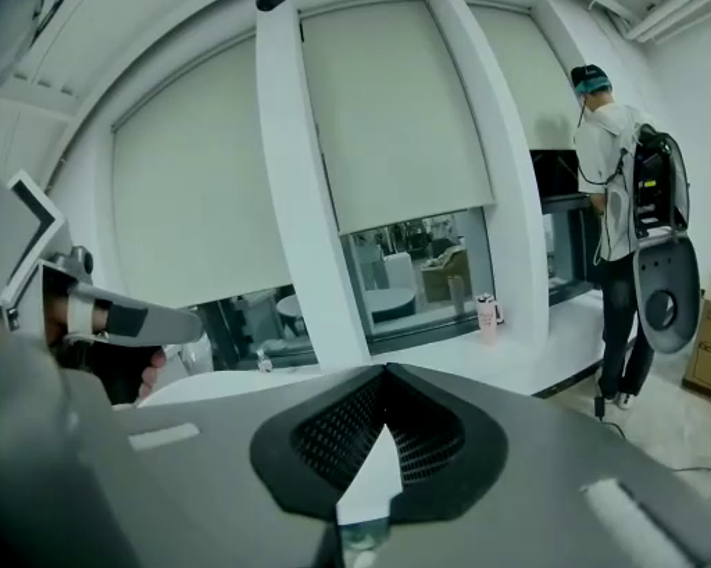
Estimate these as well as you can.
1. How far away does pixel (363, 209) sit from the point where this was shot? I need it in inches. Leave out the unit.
37.4
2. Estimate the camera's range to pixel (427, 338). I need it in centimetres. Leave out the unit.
119.6
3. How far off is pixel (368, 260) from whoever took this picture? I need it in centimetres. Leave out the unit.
140.2
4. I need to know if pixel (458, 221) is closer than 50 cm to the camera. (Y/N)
N
